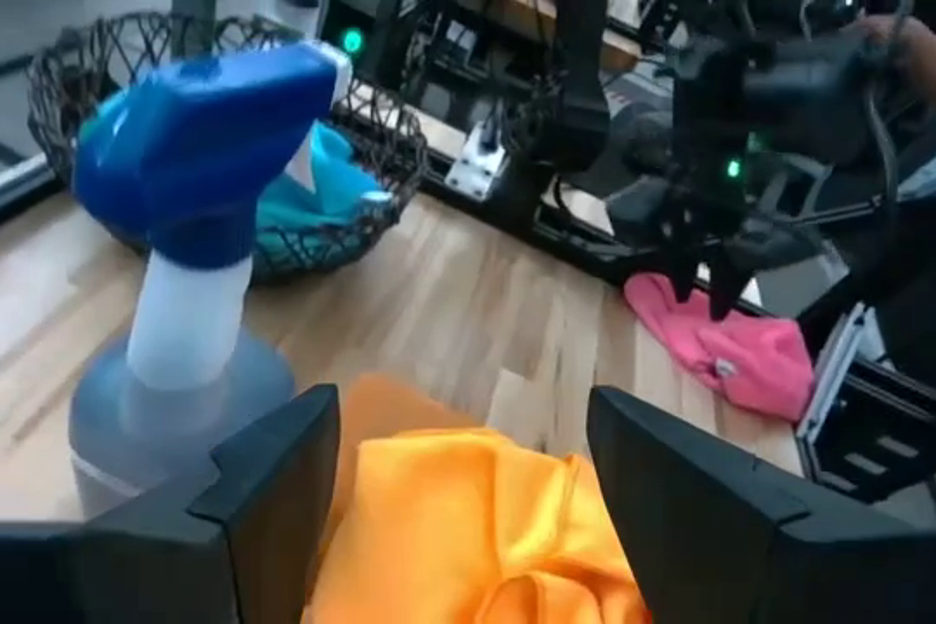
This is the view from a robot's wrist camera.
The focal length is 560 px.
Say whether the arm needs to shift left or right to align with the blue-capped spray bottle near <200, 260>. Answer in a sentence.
Relative to my fingers, the blue-capped spray bottle near <200, 260> is on my left.
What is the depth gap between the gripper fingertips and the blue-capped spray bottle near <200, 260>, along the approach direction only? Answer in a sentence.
In the gripper's forward direction, the gap from the tips to the blue-capped spray bottle near <200, 260> measures 0.079 metres.
